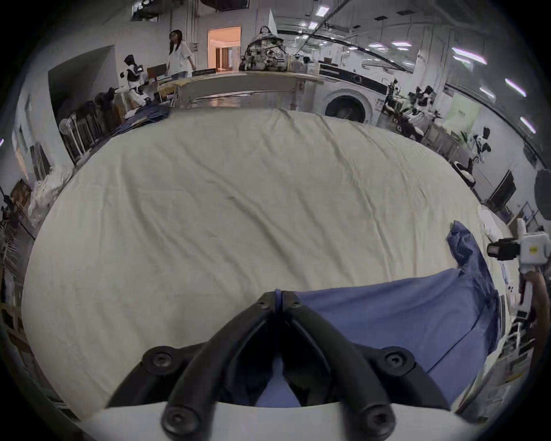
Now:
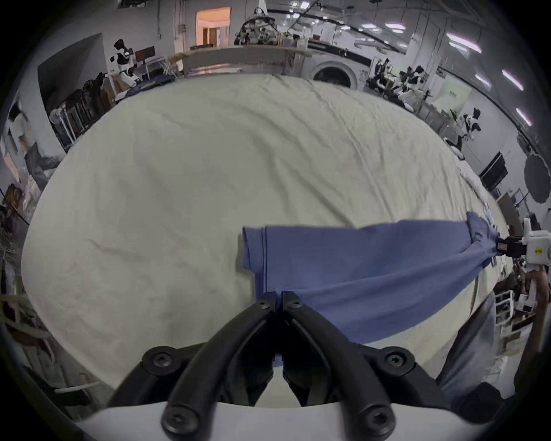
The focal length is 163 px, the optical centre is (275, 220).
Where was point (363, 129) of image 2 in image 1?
[395, 219]
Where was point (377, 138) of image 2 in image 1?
[410, 231]
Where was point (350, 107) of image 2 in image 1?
[376, 169]
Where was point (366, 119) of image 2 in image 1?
[396, 191]
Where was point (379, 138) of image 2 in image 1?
[412, 229]
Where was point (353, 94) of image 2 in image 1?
[374, 140]
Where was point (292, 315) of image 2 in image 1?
on the gripper
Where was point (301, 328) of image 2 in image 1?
on the gripper
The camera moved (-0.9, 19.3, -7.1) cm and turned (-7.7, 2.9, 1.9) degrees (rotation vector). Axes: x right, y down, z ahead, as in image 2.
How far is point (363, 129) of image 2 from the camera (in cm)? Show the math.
Match in image 1: (395, 219)
Lens distortion: too large to triangulate
Estimated depth ≈ 35.1 cm
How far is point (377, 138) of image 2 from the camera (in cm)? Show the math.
Match in image 1: (410, 231)
Lens distortion: too large to triangulate
Estimated depth ≈ 34.1 cm
